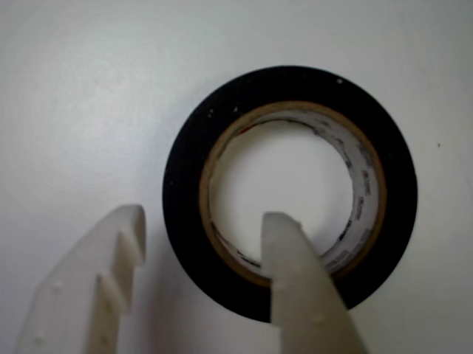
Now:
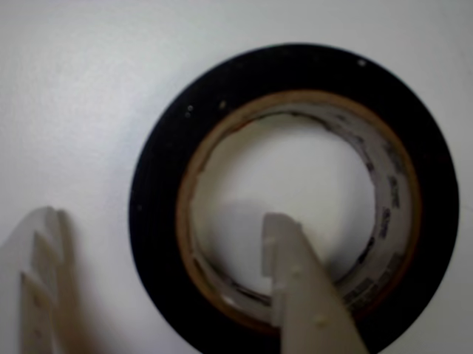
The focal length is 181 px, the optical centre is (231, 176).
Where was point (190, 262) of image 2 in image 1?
moved
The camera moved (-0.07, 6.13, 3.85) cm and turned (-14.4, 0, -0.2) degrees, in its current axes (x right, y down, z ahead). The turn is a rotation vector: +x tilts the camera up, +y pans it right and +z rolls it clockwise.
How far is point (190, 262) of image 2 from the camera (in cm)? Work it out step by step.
In image 1: it moved, so can't triangulate
Depth ≈ 9.3 cm
